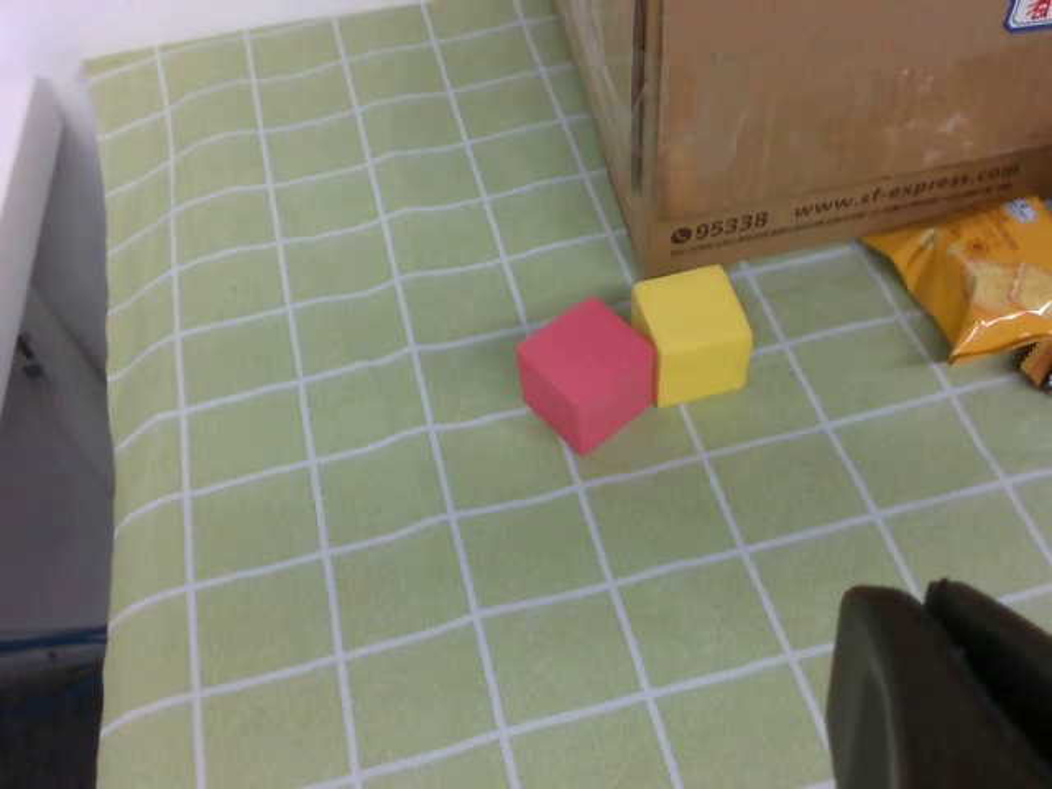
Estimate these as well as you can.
Query: To centre the yellow block at [687, 313] by trimming the frame, which side should I trim, right or left?
A. left B. right
Result: A.
Query: Starting your eye at the pink block at [585, 369] in the image and moving it to the orange cracker packet at [977, 270], does your gaze move left or right?
A. left B. right
Result: B.
Query: Suppose a robot drags the yellow block at [687, 313] a little to the left. Relative to the image, is that away from the centre or toward the centre?
A. toward the centre B. away from the centre
Result: A.
